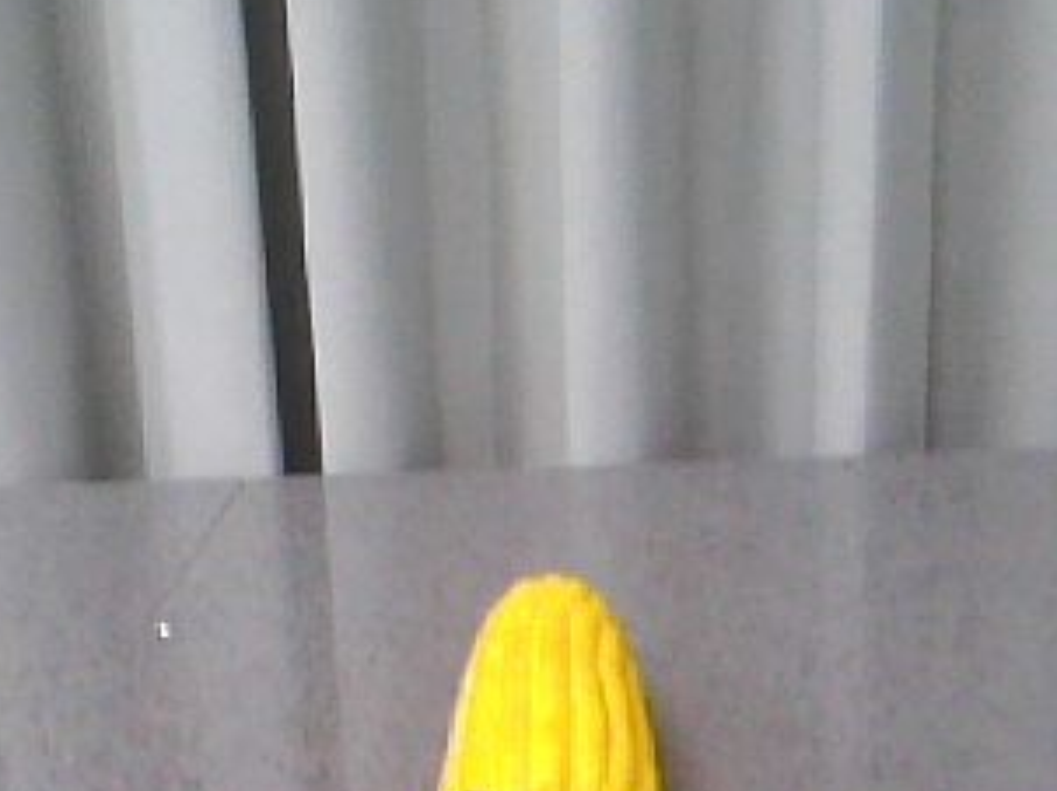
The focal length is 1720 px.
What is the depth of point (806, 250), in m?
0.742
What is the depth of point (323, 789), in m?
0.466
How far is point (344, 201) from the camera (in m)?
0.746
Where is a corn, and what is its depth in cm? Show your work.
Pixel: (554, 743)
Opposite edges: (446, 757), (656, 757)
Apparent size = 656 - 446 = 210 px
Real size ≈ 4.8 cm
Depth = focal length × real size / apparent size = 1720 × 4.8 / 210 = 39.3 cm
